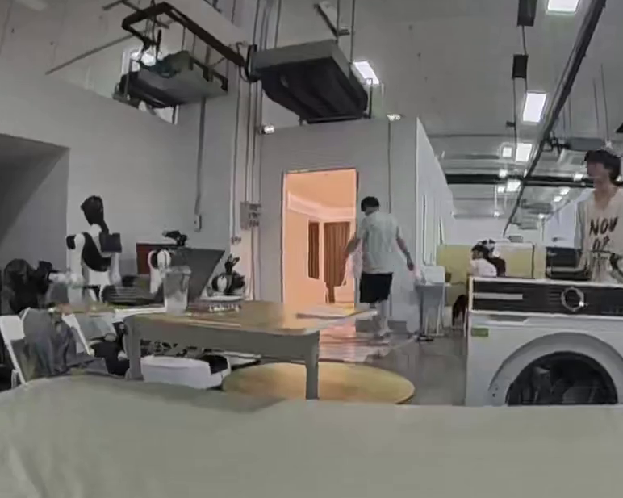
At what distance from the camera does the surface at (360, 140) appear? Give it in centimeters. Somewhere near 652.7 cm.
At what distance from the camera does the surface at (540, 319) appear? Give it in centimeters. Somewhere near 114.7 cm.
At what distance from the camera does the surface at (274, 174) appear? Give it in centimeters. Somewhere near 689.8 cm.
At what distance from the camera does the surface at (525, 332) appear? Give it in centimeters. Somewhere near 116.0 cm.
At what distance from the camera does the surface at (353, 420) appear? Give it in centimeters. Somewhere near 85.3 cm.
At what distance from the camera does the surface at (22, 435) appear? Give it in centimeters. Somewhere near 71.1 cm.
